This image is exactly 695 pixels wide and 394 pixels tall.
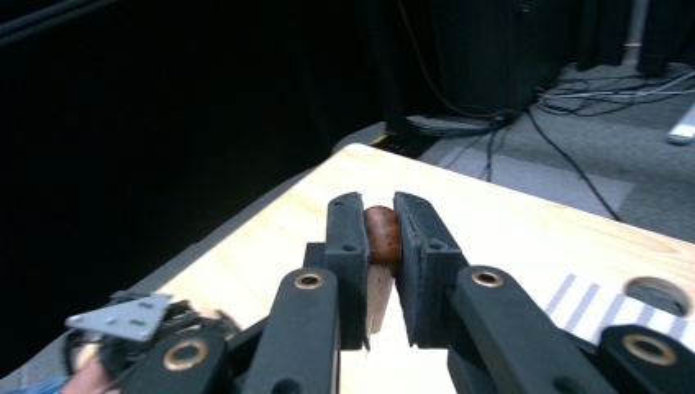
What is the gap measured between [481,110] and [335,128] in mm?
704

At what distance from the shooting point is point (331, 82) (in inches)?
61.07

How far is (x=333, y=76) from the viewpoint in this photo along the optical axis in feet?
5.08

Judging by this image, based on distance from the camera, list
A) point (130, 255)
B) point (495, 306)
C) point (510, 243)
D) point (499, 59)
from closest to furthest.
point (495, 306) → point (510, 243) → point (130, 255) → point (499, 59)

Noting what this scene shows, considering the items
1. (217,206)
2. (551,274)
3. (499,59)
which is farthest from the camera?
(499,59)

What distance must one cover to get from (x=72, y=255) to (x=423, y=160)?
55.96 inches

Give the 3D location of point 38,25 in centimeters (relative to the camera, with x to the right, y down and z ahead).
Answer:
(-78.0, -43.2, 89.7)

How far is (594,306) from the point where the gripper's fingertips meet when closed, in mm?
356

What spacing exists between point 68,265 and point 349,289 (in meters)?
1.36

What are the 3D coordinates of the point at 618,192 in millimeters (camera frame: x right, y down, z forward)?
(950, -13, 1235)

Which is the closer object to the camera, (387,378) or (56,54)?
(387,378)

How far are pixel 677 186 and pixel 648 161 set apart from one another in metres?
0.15

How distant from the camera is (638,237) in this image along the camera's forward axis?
39.4 cm

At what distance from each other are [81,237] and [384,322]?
1.11 metres

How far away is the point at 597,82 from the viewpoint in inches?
69.64

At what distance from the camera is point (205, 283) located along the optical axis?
0.56 metres

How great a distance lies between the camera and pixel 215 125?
127.0cm

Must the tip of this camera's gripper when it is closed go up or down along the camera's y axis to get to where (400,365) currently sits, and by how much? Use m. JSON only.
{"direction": "down", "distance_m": 0.170}

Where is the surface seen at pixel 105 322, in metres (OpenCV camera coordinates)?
(-0.236, 0.123, 0.346)

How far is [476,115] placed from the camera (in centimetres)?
173.2

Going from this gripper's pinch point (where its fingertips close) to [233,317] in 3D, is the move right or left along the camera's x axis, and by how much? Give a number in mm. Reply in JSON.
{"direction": "left", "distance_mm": 165}

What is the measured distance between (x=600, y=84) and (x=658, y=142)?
0.53 metres

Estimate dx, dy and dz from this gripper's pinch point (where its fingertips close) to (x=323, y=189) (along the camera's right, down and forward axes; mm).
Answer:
(-51, -19, 542)

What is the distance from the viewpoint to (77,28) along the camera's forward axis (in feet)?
3.09

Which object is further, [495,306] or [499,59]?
[499,59]

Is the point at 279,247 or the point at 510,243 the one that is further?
the point at 279,247

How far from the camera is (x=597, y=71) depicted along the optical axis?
1854 millimetres
